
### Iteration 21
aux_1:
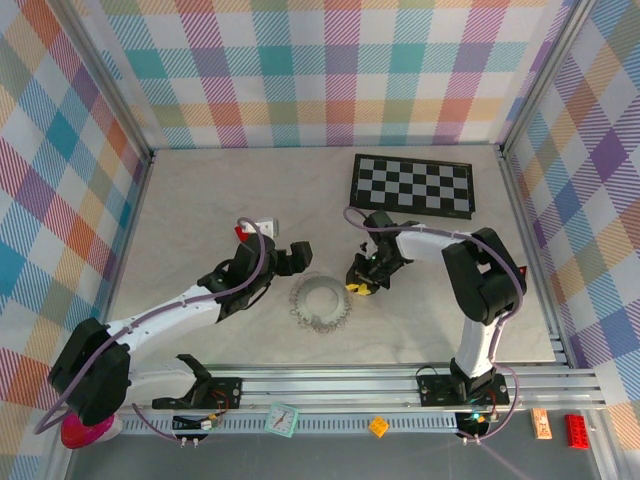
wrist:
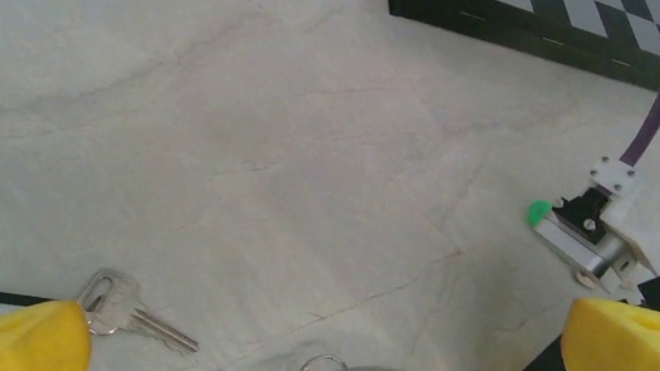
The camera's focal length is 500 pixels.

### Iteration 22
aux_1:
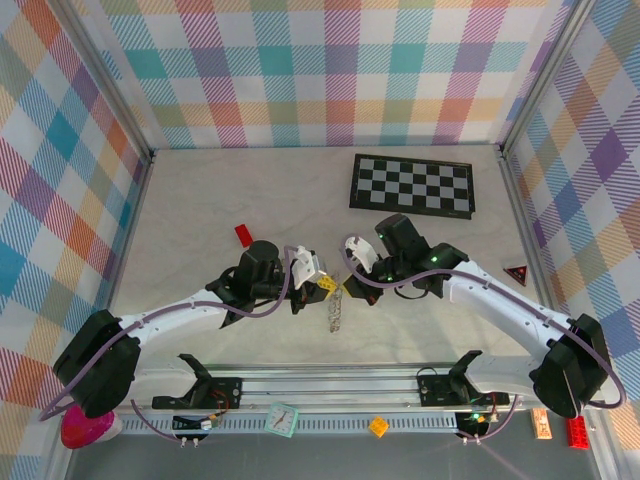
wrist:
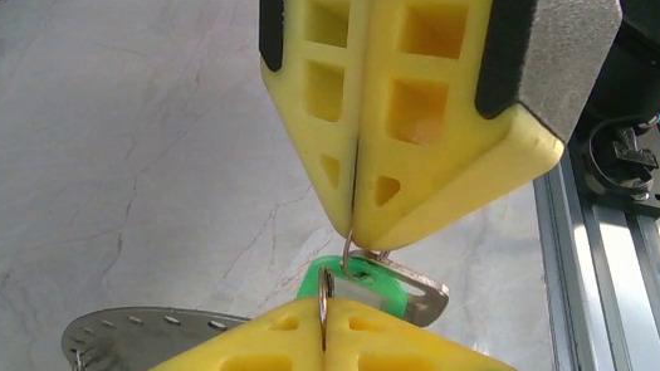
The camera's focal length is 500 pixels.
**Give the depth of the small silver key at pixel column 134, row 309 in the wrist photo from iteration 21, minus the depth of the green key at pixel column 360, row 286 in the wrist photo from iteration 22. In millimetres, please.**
105 millimeters

